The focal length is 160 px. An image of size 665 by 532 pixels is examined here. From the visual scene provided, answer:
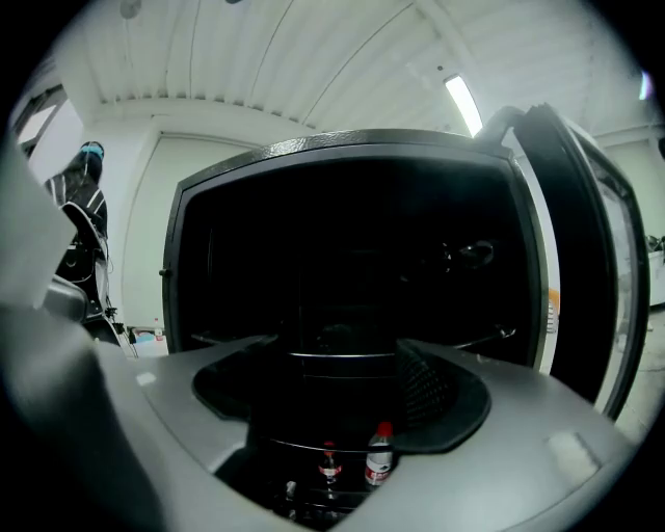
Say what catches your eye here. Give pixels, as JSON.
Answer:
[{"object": "shelf", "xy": [336, 355]}]

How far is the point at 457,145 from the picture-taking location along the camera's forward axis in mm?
94

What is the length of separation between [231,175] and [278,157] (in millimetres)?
49

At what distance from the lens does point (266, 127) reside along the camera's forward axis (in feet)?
4.645

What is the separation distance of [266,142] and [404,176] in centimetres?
223.3

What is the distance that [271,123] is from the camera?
1.432 metres

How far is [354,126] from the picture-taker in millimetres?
1715

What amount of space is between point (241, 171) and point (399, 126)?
2553mm

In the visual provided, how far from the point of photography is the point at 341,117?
1.575 meters

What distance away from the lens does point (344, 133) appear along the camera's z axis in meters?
0.107

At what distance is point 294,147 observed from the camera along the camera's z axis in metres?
0.111

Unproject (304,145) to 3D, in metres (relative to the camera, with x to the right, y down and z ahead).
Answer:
(-0.025, -0.095, 0.110)

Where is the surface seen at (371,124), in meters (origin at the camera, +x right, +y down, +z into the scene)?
(0.487, -1.859, 1.668)

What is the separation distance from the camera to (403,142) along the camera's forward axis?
10.0cm

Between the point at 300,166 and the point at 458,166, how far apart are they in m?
0.130
